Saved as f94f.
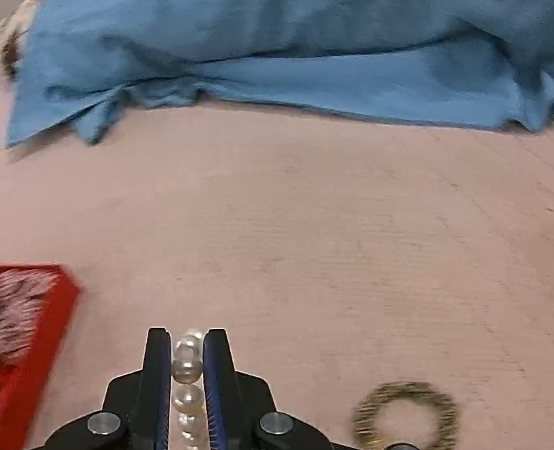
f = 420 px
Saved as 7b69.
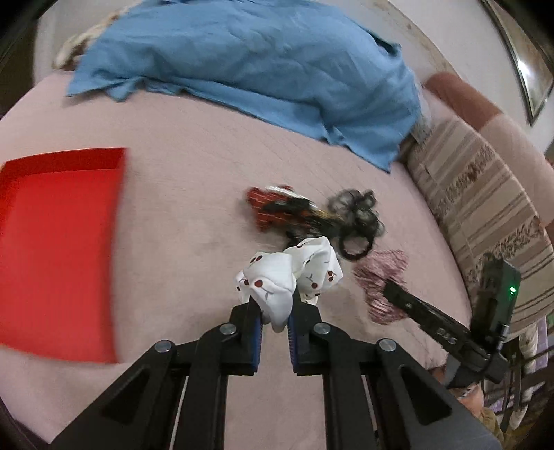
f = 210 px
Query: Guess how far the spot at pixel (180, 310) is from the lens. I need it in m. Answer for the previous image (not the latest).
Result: Approximately 0.31 metres.
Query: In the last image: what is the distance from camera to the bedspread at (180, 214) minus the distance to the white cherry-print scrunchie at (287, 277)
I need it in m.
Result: Looks like 0.13 metres.
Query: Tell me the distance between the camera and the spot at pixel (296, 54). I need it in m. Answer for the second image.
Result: Looks like 0.36 metres.
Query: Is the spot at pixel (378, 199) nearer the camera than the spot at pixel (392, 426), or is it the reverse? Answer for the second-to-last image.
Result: That's the spot at pixel (392, 426).
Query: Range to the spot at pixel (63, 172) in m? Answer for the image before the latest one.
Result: Close to 0.46 metres.
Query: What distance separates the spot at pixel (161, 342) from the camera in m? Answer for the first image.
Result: I'd say 0.11 metres.
